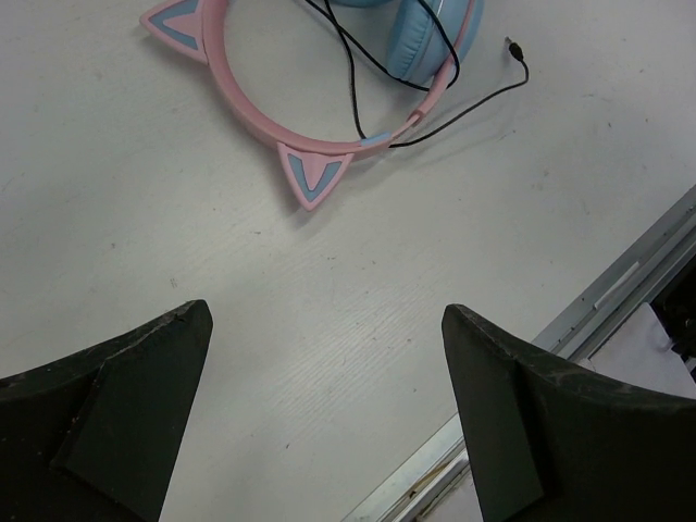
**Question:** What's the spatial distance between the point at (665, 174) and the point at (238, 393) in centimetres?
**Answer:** ~46.0 centimeters.

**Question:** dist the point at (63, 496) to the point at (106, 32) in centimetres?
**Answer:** ~31.7 centimeters.

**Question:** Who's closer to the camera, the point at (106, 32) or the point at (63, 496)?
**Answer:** The point at (63, 496).

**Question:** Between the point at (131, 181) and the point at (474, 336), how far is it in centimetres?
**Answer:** ~25.7 centimeters.

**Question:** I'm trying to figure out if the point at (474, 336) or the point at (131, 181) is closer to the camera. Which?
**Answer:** The point at (474, 336).

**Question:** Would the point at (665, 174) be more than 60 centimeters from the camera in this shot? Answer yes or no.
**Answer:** No.

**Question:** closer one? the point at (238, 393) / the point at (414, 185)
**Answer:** The point at (238, 393).

